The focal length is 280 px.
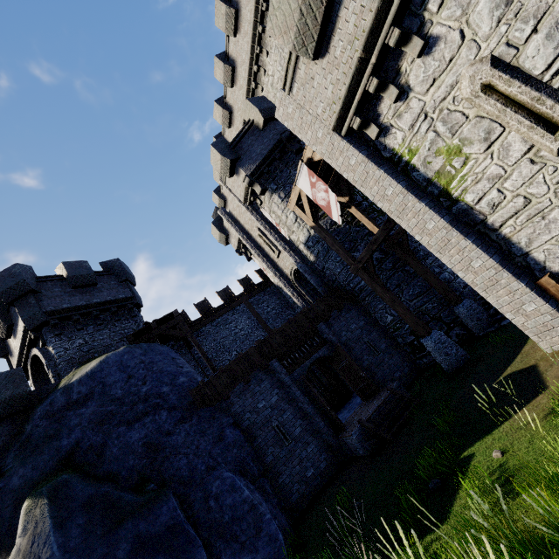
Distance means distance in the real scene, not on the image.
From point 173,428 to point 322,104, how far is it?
11.8 m

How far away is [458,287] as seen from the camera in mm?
13188

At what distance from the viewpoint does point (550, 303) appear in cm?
641

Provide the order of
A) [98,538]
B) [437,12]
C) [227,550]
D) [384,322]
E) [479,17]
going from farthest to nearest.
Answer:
[384,322] > [227,550] > [98,538] > [437,12] > [479,17]

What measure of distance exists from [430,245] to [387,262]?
6315 mm

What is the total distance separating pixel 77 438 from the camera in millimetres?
9648

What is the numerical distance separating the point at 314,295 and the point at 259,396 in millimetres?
8815

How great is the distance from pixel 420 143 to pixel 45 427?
15567 millimetres

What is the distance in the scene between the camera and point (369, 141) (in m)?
8.40

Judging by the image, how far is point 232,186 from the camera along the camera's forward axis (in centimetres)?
1881

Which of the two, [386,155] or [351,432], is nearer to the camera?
[386,155]

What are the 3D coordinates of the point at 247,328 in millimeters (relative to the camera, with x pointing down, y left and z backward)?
(3625, 2342, -20531)

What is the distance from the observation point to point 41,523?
23.0ft

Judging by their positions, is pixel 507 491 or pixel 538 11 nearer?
pixel 507 491

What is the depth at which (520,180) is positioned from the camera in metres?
6.17

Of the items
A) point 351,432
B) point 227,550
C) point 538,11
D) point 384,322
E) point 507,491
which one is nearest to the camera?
point 507,491

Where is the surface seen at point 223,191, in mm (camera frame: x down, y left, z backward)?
(-9069, 5820, -28875)

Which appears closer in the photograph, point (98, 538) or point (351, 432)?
point (98, 538)

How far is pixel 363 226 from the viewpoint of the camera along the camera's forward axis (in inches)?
578

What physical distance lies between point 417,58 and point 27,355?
69.6 ft

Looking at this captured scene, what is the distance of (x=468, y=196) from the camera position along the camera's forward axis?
23.2ft

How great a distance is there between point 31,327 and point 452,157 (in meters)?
18.9

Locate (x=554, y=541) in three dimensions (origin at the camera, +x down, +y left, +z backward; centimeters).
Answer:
(295, -309, -314)
